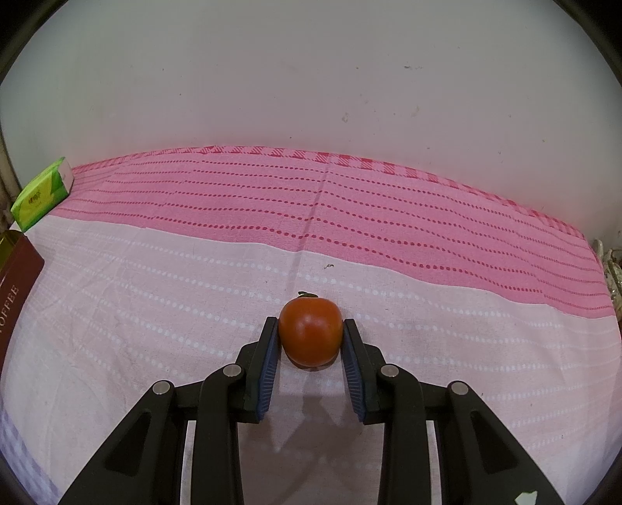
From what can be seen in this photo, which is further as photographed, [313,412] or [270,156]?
[270,156]

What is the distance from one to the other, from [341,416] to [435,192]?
220mm

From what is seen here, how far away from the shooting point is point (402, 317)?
13.1 cm

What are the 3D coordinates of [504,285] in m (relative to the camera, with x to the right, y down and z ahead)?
(0.158, 0.019, 0.147)

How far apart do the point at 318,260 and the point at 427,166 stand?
19.3 centimetres

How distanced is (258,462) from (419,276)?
0.146 meters

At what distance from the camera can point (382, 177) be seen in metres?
0.226

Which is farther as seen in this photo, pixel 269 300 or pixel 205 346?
pixel 269 300

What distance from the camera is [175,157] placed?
257 millimetres

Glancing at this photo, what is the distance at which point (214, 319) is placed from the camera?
127 millimetres

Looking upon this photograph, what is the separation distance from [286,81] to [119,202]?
9.08 inches

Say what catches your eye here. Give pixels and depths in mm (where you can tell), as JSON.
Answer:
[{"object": "tissue pack", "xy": [42, 192]}, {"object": "red tomato", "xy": [310, 331], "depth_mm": 101}]

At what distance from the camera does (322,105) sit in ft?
0.712

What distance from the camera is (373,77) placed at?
0.183 m

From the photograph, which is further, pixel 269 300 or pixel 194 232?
pixel 194 232

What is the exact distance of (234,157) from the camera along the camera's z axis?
0.248 meters

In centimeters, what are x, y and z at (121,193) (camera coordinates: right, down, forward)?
(-22.8, -8.4, 21.6)

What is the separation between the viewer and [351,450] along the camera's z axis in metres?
0.084
